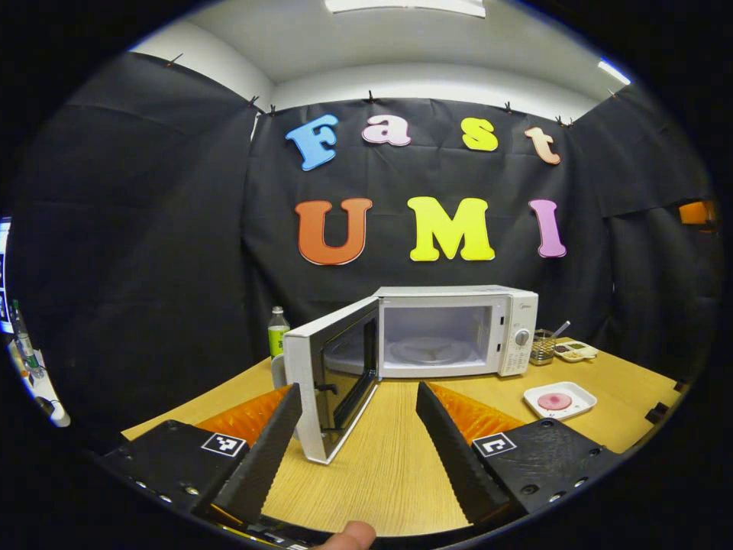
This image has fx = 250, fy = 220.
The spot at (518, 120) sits 34.7 inches from the camera.
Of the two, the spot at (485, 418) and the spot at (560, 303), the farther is the spot at (560, 303).
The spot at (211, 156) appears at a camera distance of 29.1 inches.
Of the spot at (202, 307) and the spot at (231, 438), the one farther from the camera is the spot at (202, 307).
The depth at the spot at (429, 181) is 36.4 inches.
